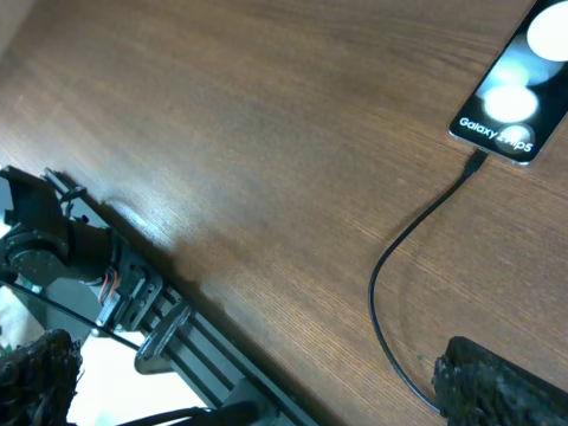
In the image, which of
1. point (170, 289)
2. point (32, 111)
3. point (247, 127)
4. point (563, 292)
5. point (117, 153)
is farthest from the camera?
point (32, 111)

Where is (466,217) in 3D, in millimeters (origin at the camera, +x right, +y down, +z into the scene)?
(151, 3, 327)

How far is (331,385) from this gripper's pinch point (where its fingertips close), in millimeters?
266

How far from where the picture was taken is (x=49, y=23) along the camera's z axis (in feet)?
2.222

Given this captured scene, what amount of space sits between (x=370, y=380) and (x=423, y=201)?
0.158 metres

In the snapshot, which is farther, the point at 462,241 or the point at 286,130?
the point at 286,130

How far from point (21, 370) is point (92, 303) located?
434 mm

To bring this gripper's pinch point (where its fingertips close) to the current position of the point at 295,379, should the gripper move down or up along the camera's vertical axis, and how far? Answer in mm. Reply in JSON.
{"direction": "down", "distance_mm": 114}

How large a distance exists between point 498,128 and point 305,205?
0.180 meters

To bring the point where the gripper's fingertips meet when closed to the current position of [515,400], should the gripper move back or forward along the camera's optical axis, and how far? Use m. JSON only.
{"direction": "back", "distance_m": 0.024}

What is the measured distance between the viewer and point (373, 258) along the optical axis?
346 millimetres

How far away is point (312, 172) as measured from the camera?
0.391 metres

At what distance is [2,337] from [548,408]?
2.159m

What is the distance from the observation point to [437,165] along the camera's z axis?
34.7cm

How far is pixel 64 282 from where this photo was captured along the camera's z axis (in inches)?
18.75

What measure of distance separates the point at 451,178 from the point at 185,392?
33.4cm

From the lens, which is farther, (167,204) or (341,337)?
(167,204)

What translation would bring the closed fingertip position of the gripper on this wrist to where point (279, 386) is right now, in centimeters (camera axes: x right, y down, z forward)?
(0.2, 11.8, 24.3)

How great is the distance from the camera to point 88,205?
0.475 metres

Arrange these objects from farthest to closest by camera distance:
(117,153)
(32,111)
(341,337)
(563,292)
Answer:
1. (32,111)
2. (117,153)
3. (341,337)
4. (563,292)

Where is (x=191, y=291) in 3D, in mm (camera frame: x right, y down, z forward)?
(-100, 85, 409)

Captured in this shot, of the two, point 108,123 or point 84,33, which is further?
point 84,33

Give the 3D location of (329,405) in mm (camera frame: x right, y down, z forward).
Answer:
(38, 163, 328)

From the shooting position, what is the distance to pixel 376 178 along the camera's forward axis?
1.196ft

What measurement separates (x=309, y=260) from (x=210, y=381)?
145 millimetres

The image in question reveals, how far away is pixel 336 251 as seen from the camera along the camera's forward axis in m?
0.360

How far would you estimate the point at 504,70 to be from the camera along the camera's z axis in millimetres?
344
